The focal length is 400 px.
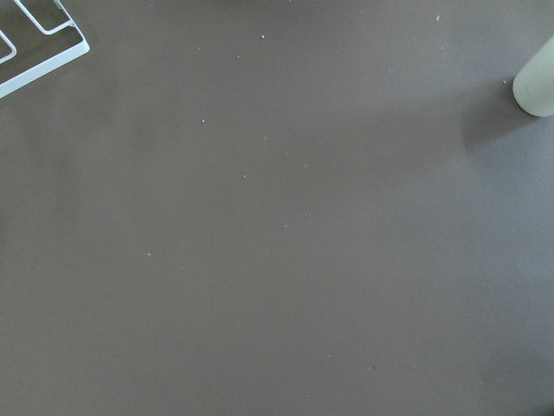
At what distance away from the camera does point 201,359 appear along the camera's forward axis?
1.092 ft

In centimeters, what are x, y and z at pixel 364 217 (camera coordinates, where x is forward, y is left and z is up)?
(37.9, -8.2, -0.7)

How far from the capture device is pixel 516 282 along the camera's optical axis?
38.1cm

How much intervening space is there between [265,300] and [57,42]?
31.1 cm

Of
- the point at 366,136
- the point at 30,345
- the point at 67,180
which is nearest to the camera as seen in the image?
the point at 30,345

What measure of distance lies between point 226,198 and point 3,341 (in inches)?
8.38

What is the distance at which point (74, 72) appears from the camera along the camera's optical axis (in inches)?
14.90

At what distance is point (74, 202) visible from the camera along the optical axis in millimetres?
351

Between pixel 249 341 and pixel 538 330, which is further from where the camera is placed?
pixel 538 330

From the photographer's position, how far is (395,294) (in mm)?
365

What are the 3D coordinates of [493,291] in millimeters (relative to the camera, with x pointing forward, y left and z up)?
(376, -203, -76)

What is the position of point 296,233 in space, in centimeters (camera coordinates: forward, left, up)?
(36.7, -1.7, -2.1)

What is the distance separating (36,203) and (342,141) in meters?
0.282

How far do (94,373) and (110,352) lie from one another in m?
0.020

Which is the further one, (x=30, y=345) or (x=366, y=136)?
(x=366, y=136)

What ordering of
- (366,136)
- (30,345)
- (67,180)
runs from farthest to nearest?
(366,136), (67,180), (30,345)

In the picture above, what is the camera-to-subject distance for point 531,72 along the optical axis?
1.306ft

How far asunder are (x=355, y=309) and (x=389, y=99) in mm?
214

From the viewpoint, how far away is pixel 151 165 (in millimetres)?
366

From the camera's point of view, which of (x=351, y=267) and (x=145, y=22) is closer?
(x=351, y=267)

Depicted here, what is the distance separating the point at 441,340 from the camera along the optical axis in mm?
360

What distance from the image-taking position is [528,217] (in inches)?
15.69

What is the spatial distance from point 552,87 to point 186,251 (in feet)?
1.229
